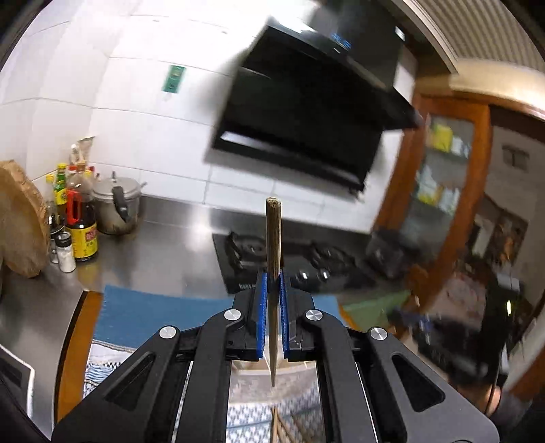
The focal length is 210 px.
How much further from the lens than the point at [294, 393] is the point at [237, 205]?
72.3 cm.
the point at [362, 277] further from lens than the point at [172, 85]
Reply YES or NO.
YES.
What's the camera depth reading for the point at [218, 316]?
7.8 cm.
